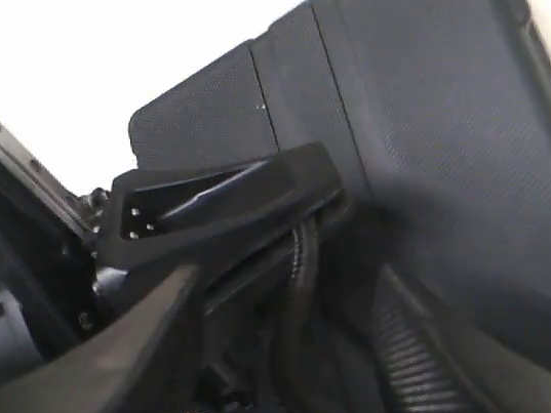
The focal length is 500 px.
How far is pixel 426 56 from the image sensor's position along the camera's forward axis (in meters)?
0.20

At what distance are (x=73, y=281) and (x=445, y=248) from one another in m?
0.14

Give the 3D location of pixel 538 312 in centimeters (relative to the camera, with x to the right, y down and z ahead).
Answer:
(9.3, 3.7, 18.2)

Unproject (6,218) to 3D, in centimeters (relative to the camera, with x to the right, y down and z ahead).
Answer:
(-7.6, 0.3, 14.5)

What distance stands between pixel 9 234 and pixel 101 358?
8.6cm

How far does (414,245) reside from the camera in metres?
0.21

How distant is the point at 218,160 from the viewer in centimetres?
26.5

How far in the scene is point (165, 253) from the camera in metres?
0.15

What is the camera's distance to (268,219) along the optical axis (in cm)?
15.6

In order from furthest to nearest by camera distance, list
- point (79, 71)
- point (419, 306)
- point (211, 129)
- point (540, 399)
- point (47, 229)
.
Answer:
1. point (79, 71)
2. point (211, 129)
3. point (47, 229)
4. point (419, 306)
5. point (540, 399)

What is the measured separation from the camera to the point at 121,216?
17.2 cm

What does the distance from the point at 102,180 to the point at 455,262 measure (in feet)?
1.02

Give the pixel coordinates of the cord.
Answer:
(299, 267)

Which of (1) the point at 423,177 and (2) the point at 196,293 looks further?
(1) the point at 423,177

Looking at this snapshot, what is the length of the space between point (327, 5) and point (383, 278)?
0.535ft

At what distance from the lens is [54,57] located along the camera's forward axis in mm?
469

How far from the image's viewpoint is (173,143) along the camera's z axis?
0.28m

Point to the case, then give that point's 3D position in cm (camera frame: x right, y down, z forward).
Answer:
(411, 113), at (5.6, -3.9, 20.8)

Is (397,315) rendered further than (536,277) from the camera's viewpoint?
No
